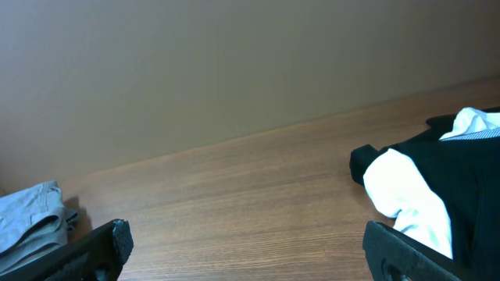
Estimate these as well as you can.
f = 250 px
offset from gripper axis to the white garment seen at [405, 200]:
right: 17.6 cm; down: 10.9 cm
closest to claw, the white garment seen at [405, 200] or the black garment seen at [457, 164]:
the white garment
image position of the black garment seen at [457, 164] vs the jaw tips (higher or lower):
higher
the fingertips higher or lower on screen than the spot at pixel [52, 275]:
higher
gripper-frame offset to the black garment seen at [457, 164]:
right: 26.6 cm; down: 9.1 cm; forward: 20.8 cm
